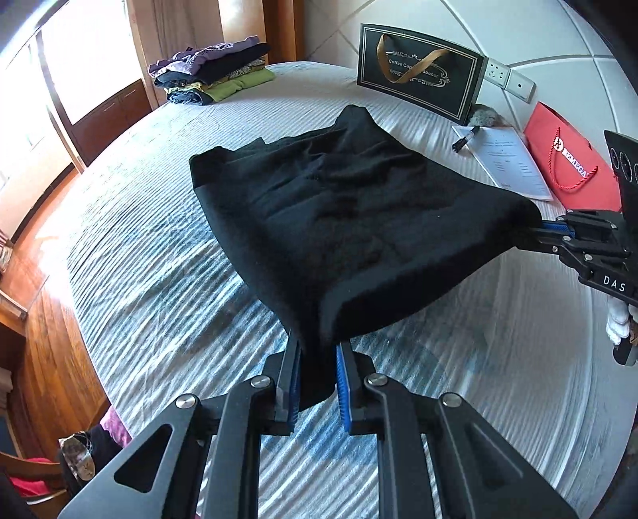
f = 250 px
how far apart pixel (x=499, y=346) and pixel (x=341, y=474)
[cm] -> Just about 18.3 centimeters.
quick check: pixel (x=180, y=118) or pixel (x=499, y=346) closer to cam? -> Closer: pixel (x=499, y=346)
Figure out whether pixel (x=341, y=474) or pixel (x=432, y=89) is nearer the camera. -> That's pixel (x=341, y=474).
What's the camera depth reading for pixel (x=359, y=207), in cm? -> The camera is 23.1 centimeters from pixel (x=359, y=207).
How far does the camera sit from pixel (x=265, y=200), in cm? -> The camera is 23.7 centimeters from pixel (x=265, y=200).
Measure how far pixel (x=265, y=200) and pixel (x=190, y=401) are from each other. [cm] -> About 20.8 centimeters.
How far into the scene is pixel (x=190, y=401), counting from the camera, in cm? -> Estimated at 6.2 centimeters.
